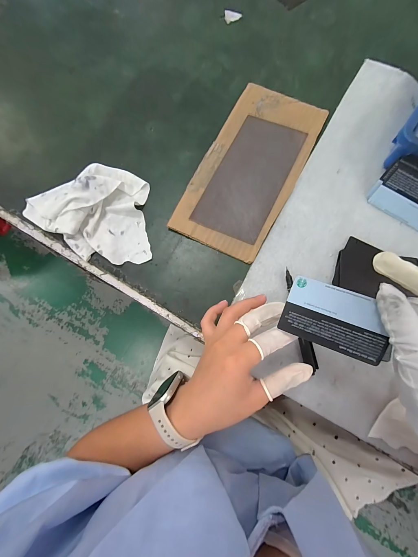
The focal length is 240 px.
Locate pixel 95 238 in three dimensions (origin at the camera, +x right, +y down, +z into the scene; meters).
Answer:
(-0.157, -0.056, 0.327)

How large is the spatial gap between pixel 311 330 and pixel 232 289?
0.416 feet

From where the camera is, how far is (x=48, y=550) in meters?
0.168

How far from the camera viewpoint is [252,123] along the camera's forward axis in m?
0.361

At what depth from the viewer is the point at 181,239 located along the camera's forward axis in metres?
0.333

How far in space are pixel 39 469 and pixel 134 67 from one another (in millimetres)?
566

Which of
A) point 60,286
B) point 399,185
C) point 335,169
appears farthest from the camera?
point 60,286

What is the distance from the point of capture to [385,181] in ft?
1.047

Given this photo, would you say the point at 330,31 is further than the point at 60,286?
No

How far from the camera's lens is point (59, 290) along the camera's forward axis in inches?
43.58

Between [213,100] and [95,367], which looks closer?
[213,100]

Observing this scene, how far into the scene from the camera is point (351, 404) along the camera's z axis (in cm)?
28.0

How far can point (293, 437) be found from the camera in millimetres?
394

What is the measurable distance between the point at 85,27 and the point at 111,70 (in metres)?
0.100

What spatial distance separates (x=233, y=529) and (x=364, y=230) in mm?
357

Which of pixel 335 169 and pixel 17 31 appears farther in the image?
pixel 17 31

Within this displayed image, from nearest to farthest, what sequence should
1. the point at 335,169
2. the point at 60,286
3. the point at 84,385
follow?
the point at 335,169, the point at 84,385, the point at 60,286

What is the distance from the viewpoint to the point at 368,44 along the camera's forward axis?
1.294ft

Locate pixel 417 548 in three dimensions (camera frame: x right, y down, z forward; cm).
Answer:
(73.2, 94.8, 82.8)

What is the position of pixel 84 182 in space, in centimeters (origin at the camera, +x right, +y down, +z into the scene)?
(-16.9, -13.0, 31.9)

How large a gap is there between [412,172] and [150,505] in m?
0.456

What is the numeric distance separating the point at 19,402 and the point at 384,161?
1383mm

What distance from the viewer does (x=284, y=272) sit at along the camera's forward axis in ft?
1.036
